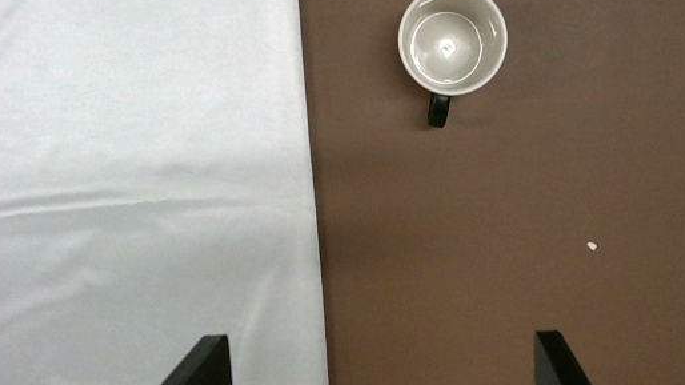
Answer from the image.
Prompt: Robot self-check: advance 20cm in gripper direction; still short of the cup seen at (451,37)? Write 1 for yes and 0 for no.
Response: 1

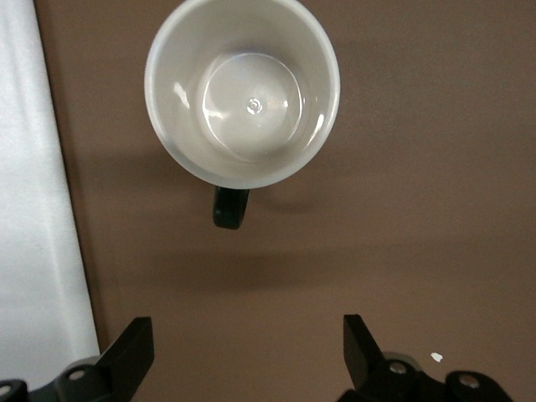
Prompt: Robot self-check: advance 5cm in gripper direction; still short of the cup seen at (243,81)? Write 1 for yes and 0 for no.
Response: 1

